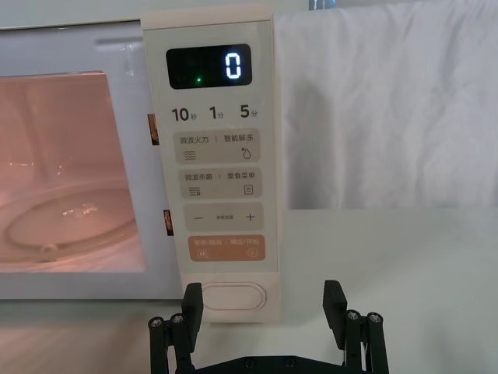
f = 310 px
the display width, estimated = 1.0 inches
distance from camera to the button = 9.9 inches
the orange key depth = 9.3 inches
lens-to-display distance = 7.5 inches
